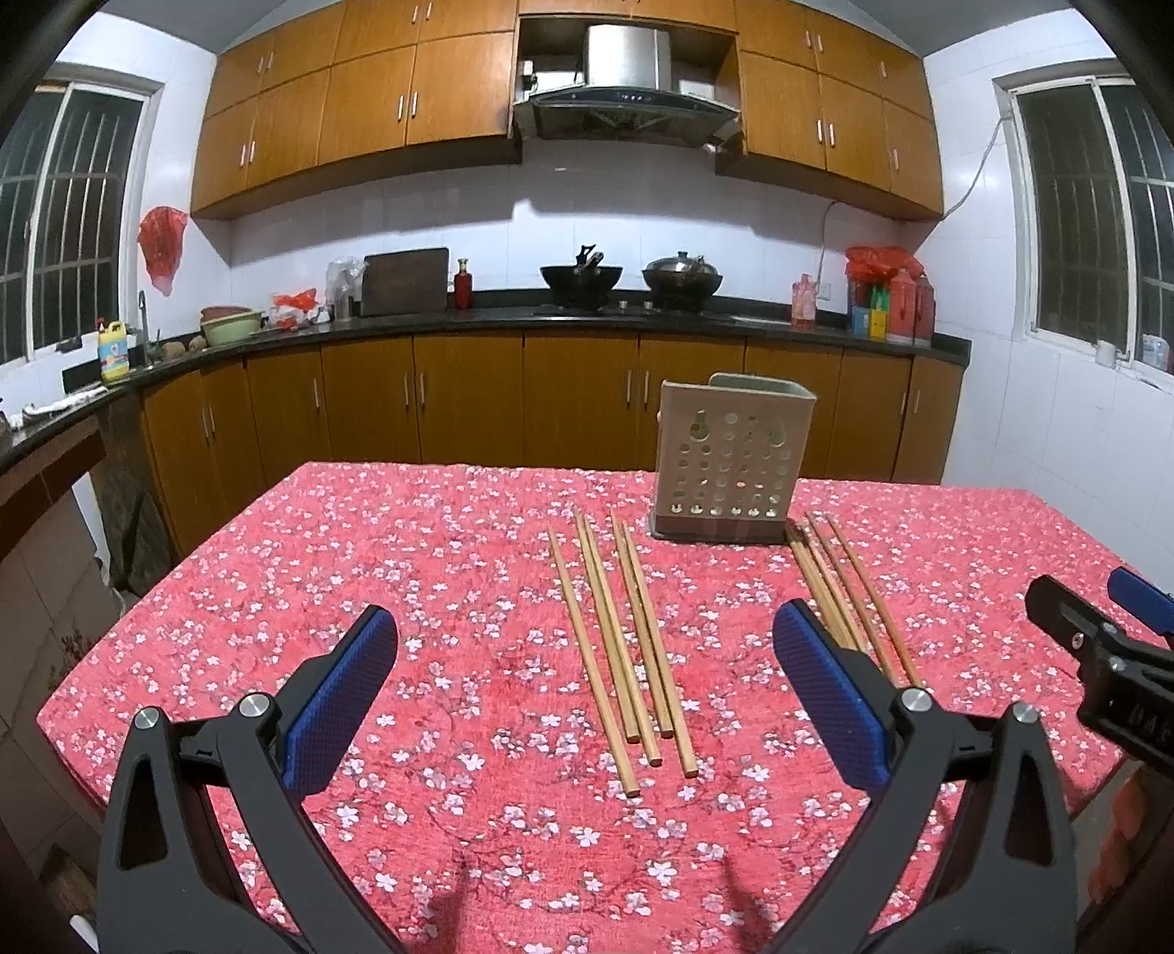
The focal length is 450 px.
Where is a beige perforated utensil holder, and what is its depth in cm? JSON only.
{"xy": [731, 445], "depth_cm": 36.5}
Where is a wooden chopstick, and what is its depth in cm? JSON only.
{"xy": [629, 783], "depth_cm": 17.8}
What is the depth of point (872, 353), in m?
1.460
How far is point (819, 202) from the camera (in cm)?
171.9
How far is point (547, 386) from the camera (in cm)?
147.4
